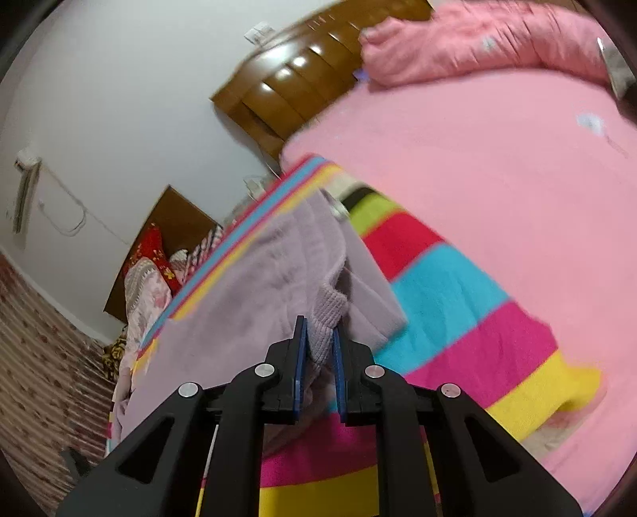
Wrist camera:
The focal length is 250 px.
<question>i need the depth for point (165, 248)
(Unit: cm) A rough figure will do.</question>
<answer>158</answer>
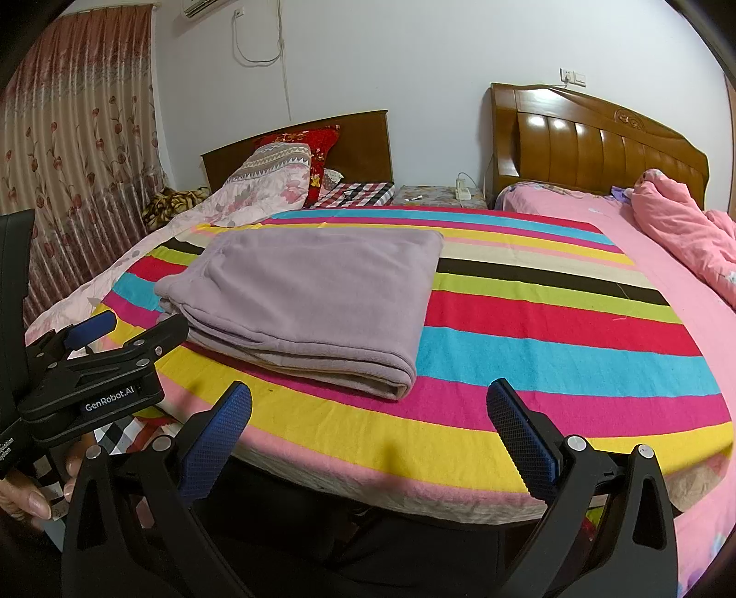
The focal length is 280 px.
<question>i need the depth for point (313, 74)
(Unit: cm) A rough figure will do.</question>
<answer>132</answer>
